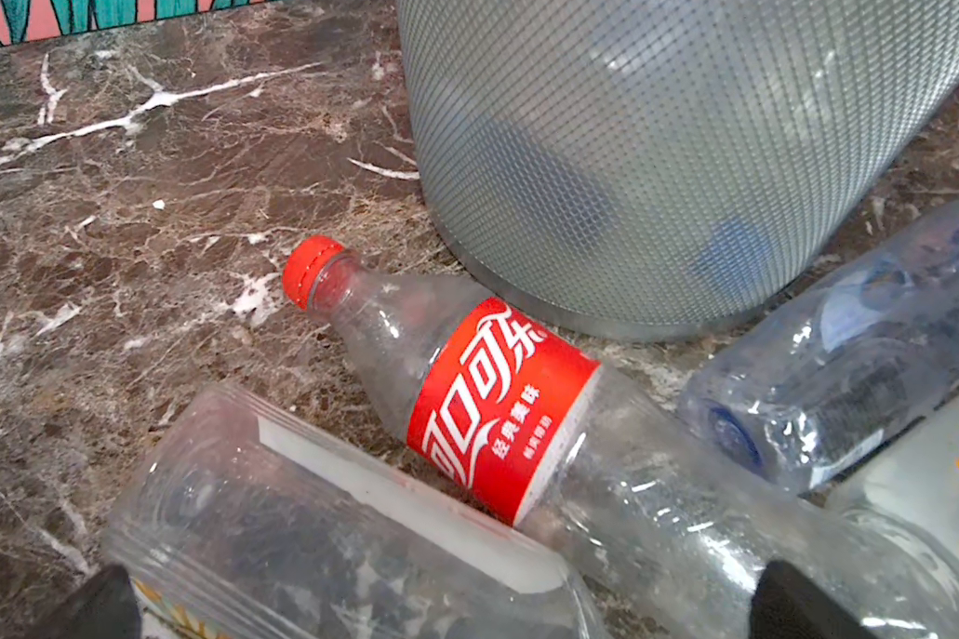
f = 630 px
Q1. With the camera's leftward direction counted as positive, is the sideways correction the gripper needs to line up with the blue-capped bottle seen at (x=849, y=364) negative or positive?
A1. negative

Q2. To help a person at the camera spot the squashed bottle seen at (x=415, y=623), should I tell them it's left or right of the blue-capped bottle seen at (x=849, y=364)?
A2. left

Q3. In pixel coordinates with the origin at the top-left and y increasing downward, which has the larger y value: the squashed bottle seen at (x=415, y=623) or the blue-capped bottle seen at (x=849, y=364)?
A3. the squashed bottle

